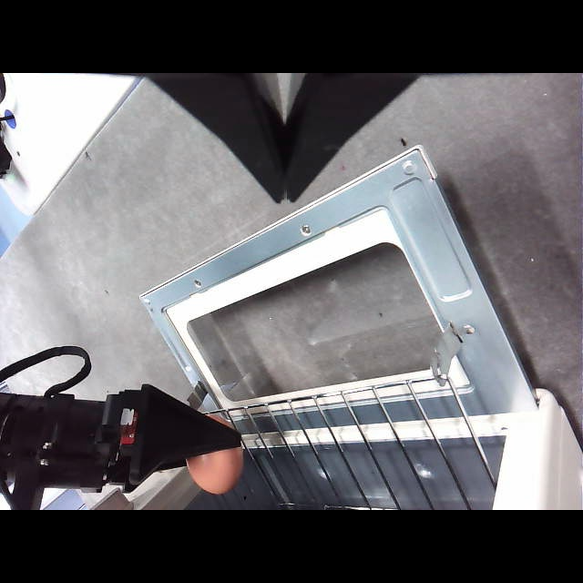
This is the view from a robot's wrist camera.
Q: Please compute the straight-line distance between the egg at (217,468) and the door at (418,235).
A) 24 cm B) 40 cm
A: A)
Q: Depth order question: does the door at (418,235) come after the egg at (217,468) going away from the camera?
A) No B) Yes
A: A)
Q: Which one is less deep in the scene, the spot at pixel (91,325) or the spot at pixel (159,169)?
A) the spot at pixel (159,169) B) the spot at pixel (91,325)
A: A)
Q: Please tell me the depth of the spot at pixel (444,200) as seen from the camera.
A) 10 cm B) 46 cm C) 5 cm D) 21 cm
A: D)
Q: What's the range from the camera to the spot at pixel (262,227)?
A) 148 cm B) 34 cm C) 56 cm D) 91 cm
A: B)
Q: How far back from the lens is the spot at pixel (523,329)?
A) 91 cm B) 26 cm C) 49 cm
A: B)
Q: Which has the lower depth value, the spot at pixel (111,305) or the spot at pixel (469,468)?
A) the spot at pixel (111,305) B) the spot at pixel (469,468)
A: B)
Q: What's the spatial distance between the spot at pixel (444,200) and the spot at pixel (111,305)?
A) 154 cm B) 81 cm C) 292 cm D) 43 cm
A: D)
